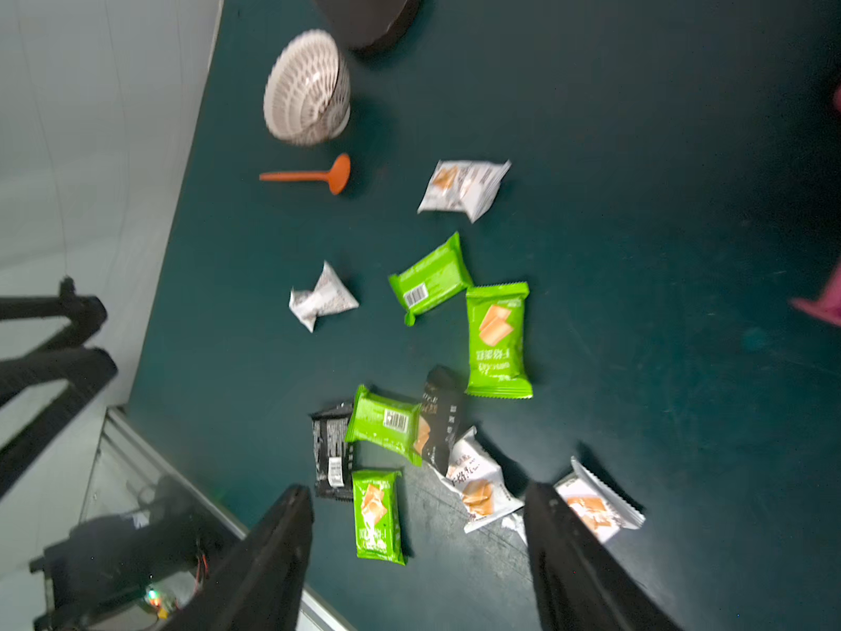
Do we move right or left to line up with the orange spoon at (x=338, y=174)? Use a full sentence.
In the photo, the orange spoon at (x=338, y=174) is found to the left of the gripper.

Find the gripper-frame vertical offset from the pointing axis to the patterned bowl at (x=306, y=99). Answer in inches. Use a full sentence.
The up/down move of the end effector in its own frame that lines it up with the patterned bowl at (x=306, y=99) is 4.2 inches up.

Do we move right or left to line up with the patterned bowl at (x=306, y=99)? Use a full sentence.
In the photo, the patterned bowl at (x=306, y=99) is found to the left of the gripper.

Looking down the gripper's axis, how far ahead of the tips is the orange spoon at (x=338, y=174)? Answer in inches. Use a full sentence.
Only counting the approach direction, the orange spoon at (x=338, y=174) is forward of the fingertip plane by 14.7 inches.

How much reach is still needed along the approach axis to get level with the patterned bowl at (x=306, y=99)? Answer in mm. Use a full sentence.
Depth-wise, along the approach, the patterned bowl at (x=306, y=99) lies in front of the fingers by 399 millimetres.

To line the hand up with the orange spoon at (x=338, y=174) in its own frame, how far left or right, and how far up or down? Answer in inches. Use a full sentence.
The alignment correction needed for the orange spoon at (x=338, y=174) in gripper coordinates is 3.4 inches left and 1.3 inches up.

